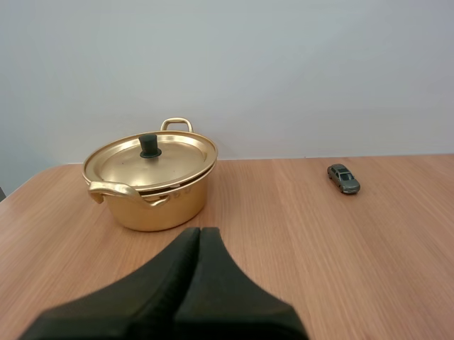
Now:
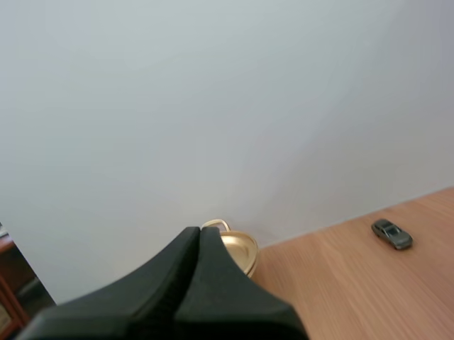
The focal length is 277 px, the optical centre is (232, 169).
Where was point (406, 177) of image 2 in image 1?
[375, 134]
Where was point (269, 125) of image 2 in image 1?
[268, 32]
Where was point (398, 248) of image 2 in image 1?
[344, 192]
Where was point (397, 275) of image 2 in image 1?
[336, 213]
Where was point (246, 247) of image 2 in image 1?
[206, 152]
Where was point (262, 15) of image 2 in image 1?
out of view
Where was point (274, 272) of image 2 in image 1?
[224, 184]
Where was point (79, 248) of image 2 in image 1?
[19, 107]
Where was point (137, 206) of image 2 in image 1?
[97, 78]
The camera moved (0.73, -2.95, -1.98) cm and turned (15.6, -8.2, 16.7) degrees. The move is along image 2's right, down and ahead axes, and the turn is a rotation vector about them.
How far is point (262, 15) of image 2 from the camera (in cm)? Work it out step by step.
In image 1: out of view, so can't triangulate
Estimated depth ≈ 41.6 cm
